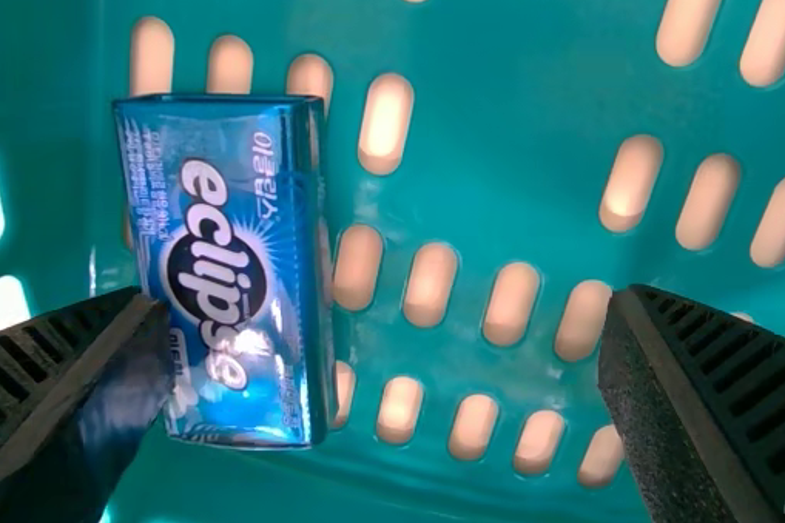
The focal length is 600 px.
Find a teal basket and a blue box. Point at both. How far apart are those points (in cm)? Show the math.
Teal basket: at (660, 90), depth ~ 12.8 cm
Blue box: at (221, 168), depth ~ 11.6 cm
Difference across the image ~ 9.2 cm
Depth difference = 12.8 - 11.6 = 1.2 cm
Distance = sqrt(difference across the image**2 + depth difference**2) = sqrt(9.2**2 + 1.2**2) = 9.3 cm
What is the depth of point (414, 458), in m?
0.165
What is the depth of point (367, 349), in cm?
15.4
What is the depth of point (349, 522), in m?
0.160
